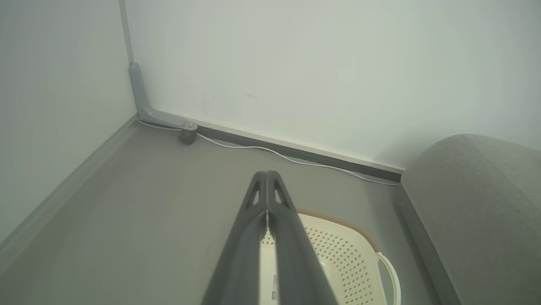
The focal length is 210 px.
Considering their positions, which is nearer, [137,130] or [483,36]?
[483,36]

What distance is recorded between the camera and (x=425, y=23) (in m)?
0.520

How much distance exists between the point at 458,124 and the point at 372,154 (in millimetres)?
300

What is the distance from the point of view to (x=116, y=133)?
0.644m

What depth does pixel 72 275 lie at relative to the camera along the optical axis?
41.0 centimetres

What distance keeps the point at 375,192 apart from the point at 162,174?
0.792 metres

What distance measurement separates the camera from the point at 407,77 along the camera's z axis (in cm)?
61.8

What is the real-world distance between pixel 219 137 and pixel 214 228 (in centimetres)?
39.0

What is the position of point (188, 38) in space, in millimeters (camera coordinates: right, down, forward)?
(-250, -363, 605)

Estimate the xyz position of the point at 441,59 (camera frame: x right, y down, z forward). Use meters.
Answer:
(0.487, -0.292, 0.573)

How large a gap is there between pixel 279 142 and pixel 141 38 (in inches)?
22.23

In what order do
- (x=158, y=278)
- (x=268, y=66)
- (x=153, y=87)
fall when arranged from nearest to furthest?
1. (x=158, y=278)
2. (x=268, y=66)
3. (x=153, y=87)

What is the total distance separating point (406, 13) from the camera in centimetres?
51.2

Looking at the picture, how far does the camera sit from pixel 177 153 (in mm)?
740

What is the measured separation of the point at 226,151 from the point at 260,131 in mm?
152

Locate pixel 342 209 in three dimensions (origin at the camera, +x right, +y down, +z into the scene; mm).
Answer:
(246, 169, 718)

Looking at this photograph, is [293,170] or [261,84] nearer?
[261,84]

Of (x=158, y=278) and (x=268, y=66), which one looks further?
(x=268, y=66)

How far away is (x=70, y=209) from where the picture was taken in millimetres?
511

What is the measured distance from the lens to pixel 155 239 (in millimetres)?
508

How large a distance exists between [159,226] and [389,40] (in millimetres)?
800

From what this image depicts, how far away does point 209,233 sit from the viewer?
0.550 metres

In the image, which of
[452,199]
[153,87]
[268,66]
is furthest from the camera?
[153,87]
